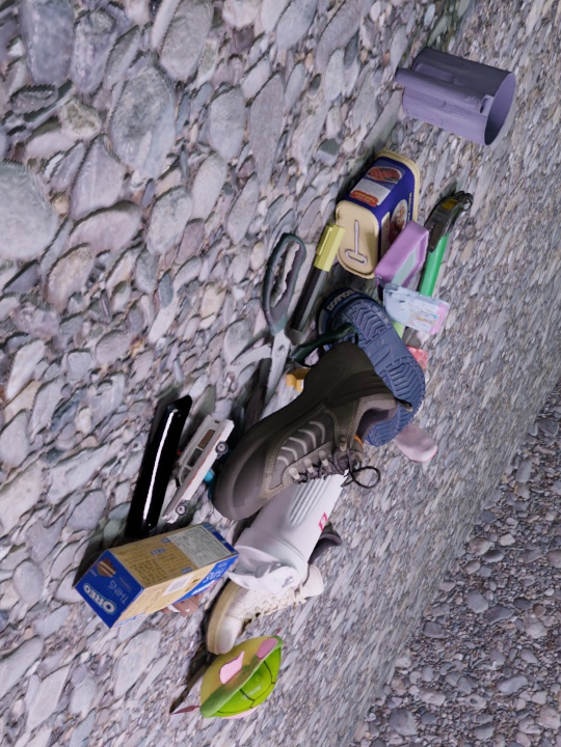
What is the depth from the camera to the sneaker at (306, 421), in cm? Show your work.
Opposite edges: (221, 515), (372, 364)
Physical size across the line of sight ~ 23.1 cm
Apparent size = sqrt((372 - 221)**2 + (515 - 364)**2) = 214 px
Focal length ~ 950 px
Distance = focal length * physical size / apparent size = 950 * 23.1 / 214 = 102.5 cm
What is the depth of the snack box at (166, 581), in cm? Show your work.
Opposite edges: (83, 598), (229, 544)
Physical size across the line of sight ~ 15.3 cm
Apparent size = sqrt((229 - 83)**2 + (598 - 544)**2) = 156 px
Distance = focal length * physical size / apparent size = 950 * 15.3 / 156 = 93.2 cm
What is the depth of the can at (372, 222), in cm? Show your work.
Opposite edges: (413, 161), (339, 264)
Physical size across the line of sight ~ 14.2 cm
Apparent size = sqrt((413 - 339)**2 + (264 - 161)**2) = 127 px
Distance = focal length * physical size / apparent size = 950 * 14.2 / 127 = 106.2 cm
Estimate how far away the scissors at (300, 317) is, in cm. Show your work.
Opposite edges: (302, 239), (251, 420)
Physical size across the line of sight ~ 20.0 cm
Apparent size = sqrt((302 - 251)**2 + (420 - 239)**2) = 188 px
Distance = focal length * physical size / apparent size = 950 * 20.0 / 188 = 101.1 cm
